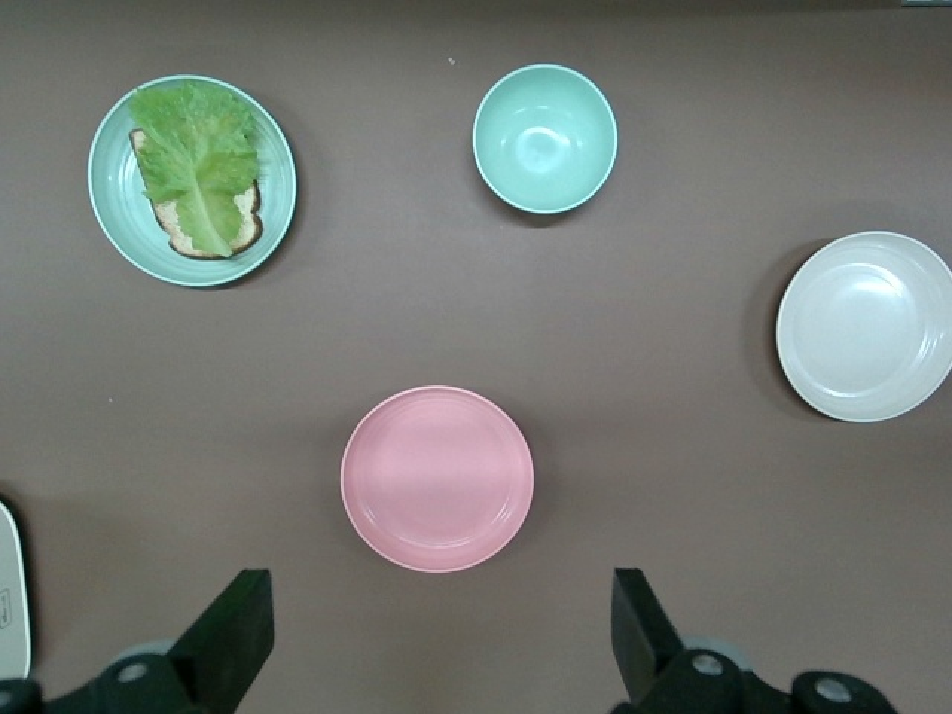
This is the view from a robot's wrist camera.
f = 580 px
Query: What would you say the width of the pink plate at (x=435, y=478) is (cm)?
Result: 19.8 cm.
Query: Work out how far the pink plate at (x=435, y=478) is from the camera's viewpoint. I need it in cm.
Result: 61.4 cm.
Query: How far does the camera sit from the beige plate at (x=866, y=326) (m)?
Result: 0.596 m.
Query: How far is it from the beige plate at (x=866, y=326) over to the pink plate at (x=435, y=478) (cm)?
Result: 47.9 cm.
